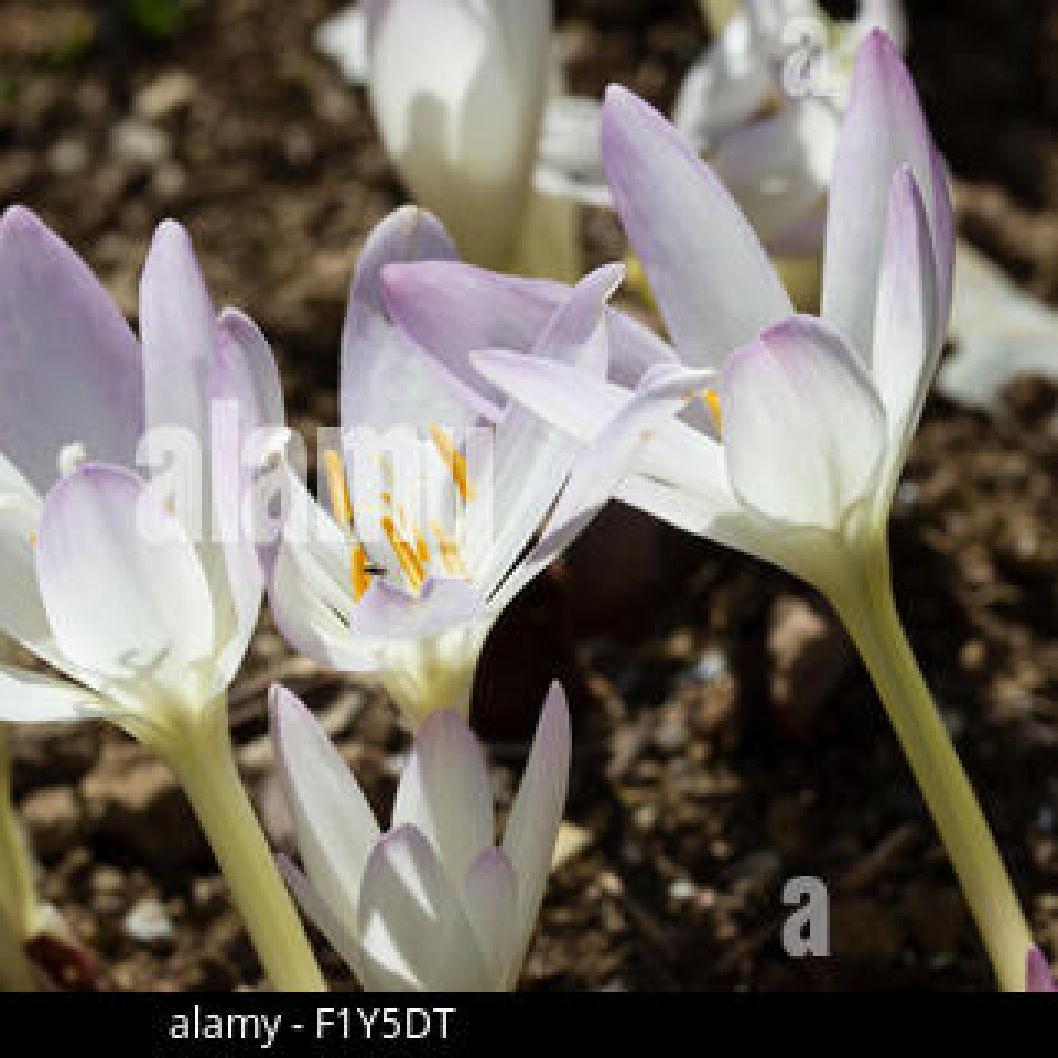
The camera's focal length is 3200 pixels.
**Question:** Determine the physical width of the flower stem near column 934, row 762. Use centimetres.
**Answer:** 0.6 cm

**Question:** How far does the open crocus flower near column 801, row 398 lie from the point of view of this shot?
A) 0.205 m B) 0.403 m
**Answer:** B

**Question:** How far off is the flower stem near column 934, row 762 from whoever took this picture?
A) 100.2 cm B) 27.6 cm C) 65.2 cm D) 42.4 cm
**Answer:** D

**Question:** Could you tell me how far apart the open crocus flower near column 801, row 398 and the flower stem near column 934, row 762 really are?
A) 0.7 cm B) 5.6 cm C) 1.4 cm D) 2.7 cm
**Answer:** B

